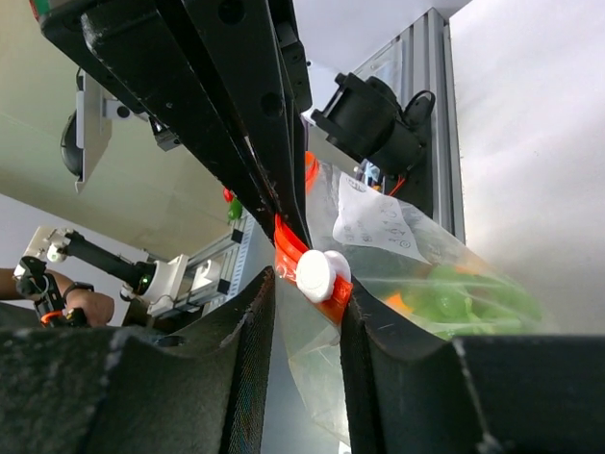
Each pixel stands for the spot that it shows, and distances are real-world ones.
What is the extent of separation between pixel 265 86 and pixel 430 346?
3.96 inches

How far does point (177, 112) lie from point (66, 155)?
20.71 inches

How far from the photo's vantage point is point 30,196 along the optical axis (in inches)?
70.23

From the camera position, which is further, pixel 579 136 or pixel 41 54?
pixel 41 54

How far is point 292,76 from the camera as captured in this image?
0.181m

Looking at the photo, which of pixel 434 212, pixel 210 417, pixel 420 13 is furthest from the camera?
pixel 420 13

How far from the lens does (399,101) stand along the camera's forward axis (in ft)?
1.911

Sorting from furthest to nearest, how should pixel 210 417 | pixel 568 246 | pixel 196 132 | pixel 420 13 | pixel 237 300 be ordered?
pixel 420 13
pixel 568 246
pixel 196 132
pixel 237 300
pixel 210 417

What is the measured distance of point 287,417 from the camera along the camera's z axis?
1.608ft

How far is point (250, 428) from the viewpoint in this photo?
8.9cm

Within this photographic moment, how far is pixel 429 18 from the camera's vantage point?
24.23 inches

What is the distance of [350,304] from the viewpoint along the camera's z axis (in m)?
0.111

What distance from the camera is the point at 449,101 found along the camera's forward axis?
0.493 metres

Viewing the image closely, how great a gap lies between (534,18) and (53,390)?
565 millimetres

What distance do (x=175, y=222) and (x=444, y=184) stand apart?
1.836 m

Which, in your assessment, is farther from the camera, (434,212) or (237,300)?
(434,212)

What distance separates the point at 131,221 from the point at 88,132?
159.7 cm

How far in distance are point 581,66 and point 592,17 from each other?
0.195 ft

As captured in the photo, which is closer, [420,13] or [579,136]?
[579,136]

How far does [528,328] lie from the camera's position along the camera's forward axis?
27.2 centimetres

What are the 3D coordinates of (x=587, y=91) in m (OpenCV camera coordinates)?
(0.267, -0.127, 0.348)

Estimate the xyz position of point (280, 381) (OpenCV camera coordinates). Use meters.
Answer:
(-0.031, 0.220, 0.532)

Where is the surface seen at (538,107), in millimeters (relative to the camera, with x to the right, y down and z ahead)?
(244, -124, 383)
